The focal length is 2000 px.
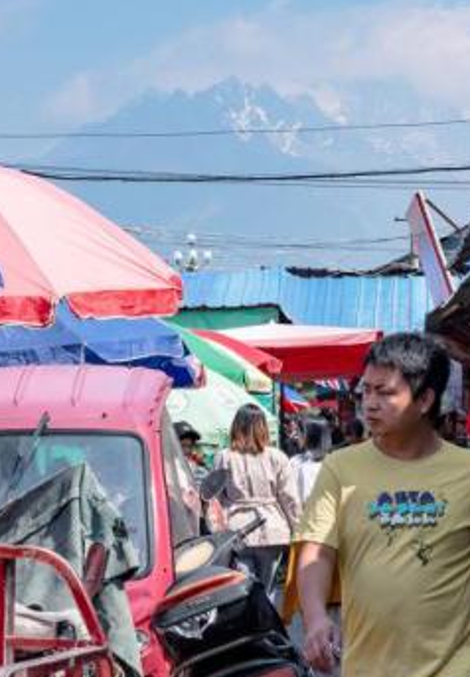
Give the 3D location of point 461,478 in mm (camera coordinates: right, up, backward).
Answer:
(697, -431, -6195)

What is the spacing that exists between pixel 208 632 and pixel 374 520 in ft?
10.7

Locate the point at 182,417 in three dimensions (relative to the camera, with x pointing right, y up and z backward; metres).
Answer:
(-0.70, -1.05, -26.83)

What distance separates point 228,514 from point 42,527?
20.0ft

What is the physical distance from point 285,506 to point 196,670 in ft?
22.1

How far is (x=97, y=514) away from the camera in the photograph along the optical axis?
9.66 m

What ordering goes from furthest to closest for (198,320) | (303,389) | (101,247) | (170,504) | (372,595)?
(303,389)
(198,320)
(101,247)
(170,504)
(372,595)

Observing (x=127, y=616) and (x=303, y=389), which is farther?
(x=303, y=389)

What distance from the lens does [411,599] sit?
612 cm

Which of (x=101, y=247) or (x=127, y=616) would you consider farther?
(x=101, y=247)

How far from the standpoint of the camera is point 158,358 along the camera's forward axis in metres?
19.1

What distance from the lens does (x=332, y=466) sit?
6.31 m

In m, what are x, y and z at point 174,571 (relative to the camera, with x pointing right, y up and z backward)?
(-0.32, -1.24, -10.78)

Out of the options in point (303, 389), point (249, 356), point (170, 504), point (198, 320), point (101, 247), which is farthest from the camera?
point (303, 389)

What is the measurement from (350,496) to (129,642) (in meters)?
2.94

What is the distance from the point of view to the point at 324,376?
33925 millimetres

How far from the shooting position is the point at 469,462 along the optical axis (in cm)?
624

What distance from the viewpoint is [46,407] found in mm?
11322

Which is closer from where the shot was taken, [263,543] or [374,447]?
[374,447]

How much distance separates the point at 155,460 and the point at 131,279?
234 centimetres

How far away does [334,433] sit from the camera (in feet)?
157

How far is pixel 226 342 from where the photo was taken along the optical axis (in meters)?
29.7

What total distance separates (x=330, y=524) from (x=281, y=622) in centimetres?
303
